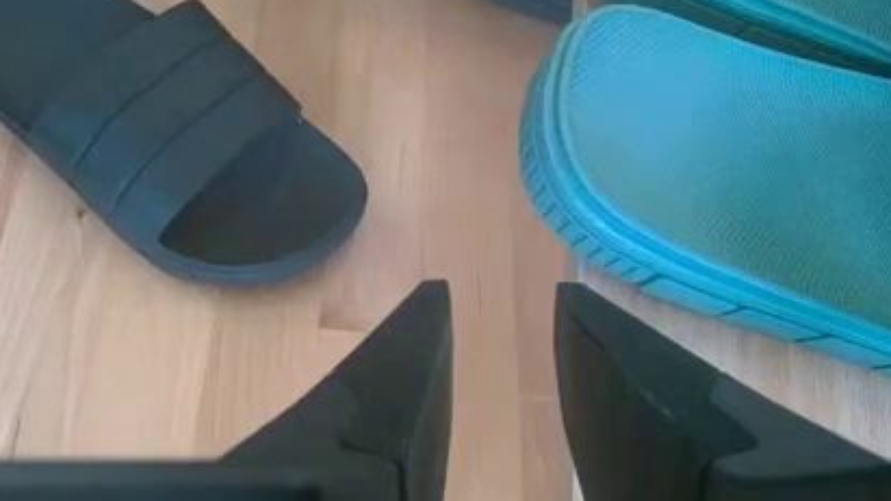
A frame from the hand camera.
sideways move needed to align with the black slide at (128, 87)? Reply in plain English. Roughly 0.144 meters left for the black slide at (128, 87).
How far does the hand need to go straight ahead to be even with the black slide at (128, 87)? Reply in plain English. Something like 0.195 meters.
